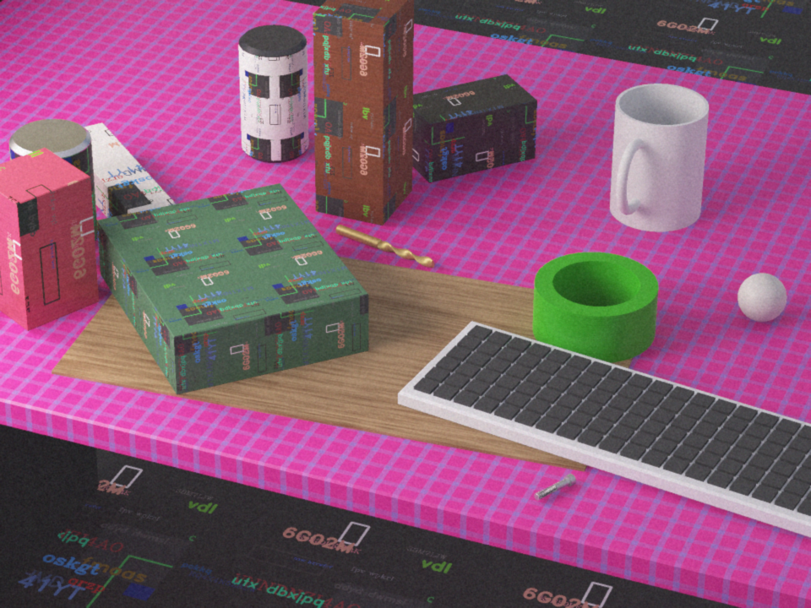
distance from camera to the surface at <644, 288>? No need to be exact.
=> 2.2 metres.
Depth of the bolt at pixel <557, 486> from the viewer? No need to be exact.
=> 2.0 metres.
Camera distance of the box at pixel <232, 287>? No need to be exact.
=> 2.1 metres.
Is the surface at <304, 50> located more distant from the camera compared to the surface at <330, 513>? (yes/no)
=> No.
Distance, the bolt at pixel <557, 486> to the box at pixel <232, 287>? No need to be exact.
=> 0.3 metres.
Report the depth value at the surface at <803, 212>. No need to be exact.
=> 2.4 metres.
